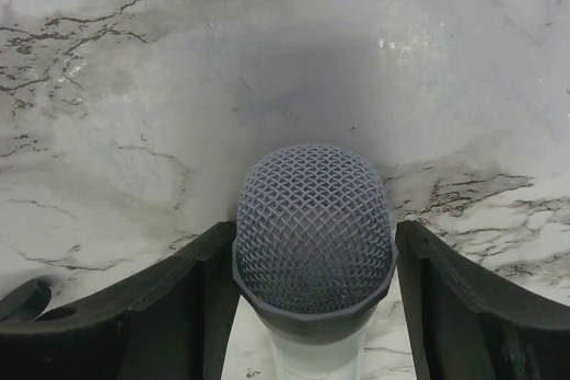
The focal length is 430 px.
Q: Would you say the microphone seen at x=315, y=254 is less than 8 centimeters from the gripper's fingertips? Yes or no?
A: yes
